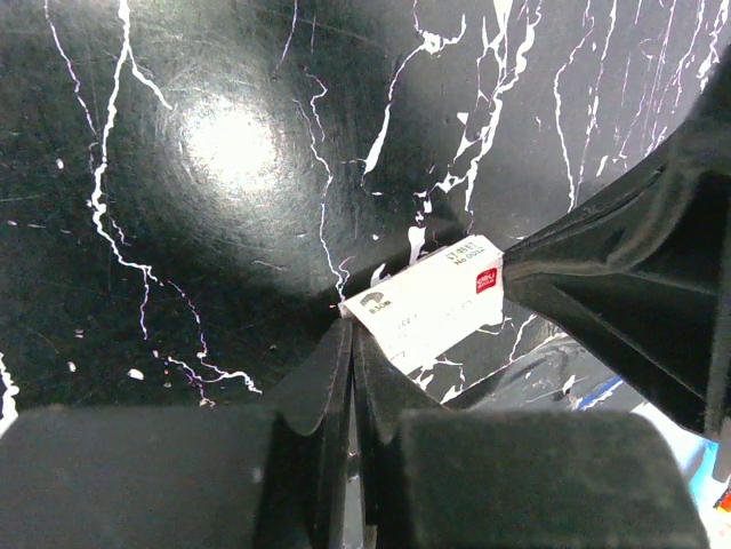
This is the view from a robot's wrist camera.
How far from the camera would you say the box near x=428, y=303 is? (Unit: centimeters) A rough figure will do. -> 14 centimeters
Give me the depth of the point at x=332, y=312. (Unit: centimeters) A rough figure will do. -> 15 centimeters
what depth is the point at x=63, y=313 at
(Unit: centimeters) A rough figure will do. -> 10 centimeters
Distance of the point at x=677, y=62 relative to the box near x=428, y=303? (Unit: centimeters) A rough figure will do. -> 16 centimeters
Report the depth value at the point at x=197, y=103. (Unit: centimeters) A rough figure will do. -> 10 centimeters
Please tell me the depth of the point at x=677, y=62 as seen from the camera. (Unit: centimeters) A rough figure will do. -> 19 centimeters
